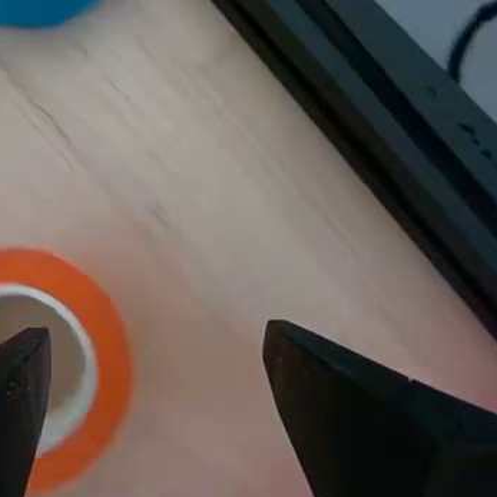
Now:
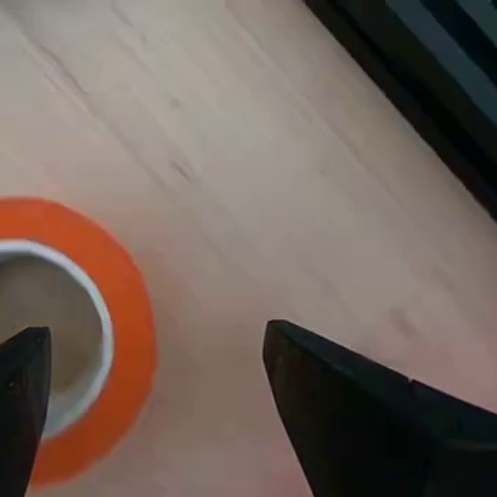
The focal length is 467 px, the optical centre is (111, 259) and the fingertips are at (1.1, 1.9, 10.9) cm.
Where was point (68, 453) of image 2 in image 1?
[55, 466]
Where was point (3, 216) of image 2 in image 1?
[1, 263]
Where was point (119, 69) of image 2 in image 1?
[104, 127]
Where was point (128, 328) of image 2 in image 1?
[109, 360]
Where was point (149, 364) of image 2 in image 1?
[128, 389]
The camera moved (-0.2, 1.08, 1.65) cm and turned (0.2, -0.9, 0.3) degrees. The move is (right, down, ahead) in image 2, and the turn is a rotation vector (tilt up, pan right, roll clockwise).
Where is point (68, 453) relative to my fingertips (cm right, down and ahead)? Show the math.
In image 1: (55, 466)
Lens distortion: small
With the camera's turn undone = (55, 466) rotated by (-0.2, 0.9, -0.3) degrees = (63, 468)
Disparity in y = 468 - 453 = 15 px
Pixels from centre = 468 - 259 = 209 px
Depth = (focal length × move down - pixels from centre × move ahead) / disparity = (467 × 1.08 - 209 × 1.65) / 15 = (504.36 - 344.85) / 15 = 159.51 / 15 = 10.6 cm
Right of the camera = (x - centre x) × depth / focal length = (68 - 111) × 10.6 / 467 = -1.0 cm
Down from the camera = (y - centre y) × depth / focal length = (453 - 259) × 10.6 / 467 = 4.4 cm
Offset = (right, down, depth) - fingertips = (-1.0, 4.4, 10.6) - (1.1, 1.9, 10.9) = (-2.1, 2.5, -0.3) cm
Between the fingers? no
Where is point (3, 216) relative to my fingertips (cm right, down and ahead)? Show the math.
In image 1: (1, 263)
Lens distortion: small
With the camera's turn undone = (1, 263) rotated by (-0.2, 0.9, -0.3) degrees = (9, 265)
Disparity in y = 265 - 216 = 49 px
Pixels from centre = 265 - 259 = 6 px
Depth = (focal length × move down - pixels from centre × move ahead) / disparity = (467 × 1.08 - 6 × 1.65) / 49 = (504.36 - 9.9) / 49 = 494.46 / 49 = 10.1 cm
Right of the camera = (x - centre x) × depth / focal length = (3 - 111) × 10.1 / 467 = -2.3 cm
Down from the camera = (y - centre y) × depth / focal length = (216 - 259) × 10.1 / 467 = -0.9 cm
Offset = (right, down, depth) - fingertips = (-2.3, -0.9, 10.1) - (1.1, 1.9, 10.9) = (-3.4, -2.8, -0.8) cm
Between the fingers? no
